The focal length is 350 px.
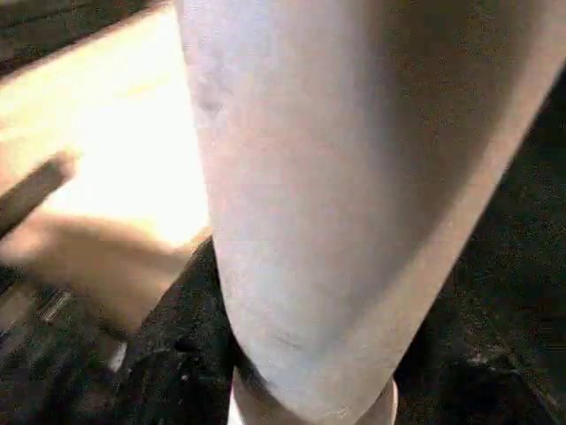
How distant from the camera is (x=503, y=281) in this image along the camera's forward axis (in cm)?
21.0

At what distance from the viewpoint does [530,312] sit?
7.71 inches

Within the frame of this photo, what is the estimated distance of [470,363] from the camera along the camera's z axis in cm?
6.2

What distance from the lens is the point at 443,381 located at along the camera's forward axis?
0.066 meters

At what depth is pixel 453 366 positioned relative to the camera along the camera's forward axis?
0.210 ft

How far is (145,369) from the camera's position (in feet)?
0.193

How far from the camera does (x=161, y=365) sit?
5.9cm

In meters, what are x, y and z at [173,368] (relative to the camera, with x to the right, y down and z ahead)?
(-0.019, 0.026, 0.058)

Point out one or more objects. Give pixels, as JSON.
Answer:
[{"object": "white leg", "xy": [336, 176]}]

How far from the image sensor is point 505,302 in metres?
0.201
